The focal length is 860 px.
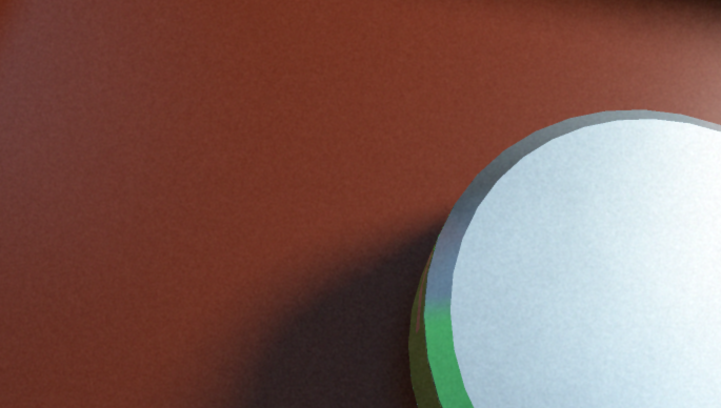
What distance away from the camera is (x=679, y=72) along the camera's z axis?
208mm

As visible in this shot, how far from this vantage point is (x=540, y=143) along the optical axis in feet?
0.529

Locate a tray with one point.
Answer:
(237,167)

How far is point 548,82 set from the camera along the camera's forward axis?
205mm

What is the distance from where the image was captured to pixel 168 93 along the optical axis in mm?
199

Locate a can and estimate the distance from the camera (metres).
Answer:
[604,292], 0.151 metres

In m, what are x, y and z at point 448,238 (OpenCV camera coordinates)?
(0.016, 0.006, 0.155)

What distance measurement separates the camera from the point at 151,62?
202 mm

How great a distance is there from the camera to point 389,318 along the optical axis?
0.600 feet

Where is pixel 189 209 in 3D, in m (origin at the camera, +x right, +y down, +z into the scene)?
(-0.038, 0.001, 0.189)

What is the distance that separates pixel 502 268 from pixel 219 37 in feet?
0.311

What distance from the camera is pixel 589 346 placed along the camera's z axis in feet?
0.483

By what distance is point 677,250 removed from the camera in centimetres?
15.4

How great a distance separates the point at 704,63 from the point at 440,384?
0.113m

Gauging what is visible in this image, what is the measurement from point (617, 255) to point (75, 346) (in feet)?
0.359

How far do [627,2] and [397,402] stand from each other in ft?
0.374
